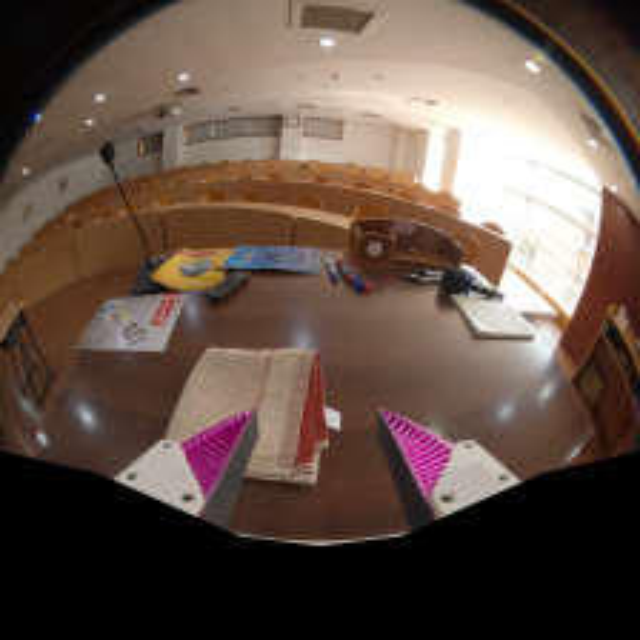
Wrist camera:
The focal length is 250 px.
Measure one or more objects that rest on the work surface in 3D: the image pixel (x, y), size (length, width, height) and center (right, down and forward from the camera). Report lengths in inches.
- beige folded towel: [284, 387], [7.7, 6.8, 2.2], [-3.6, 4.5, 11.8] in

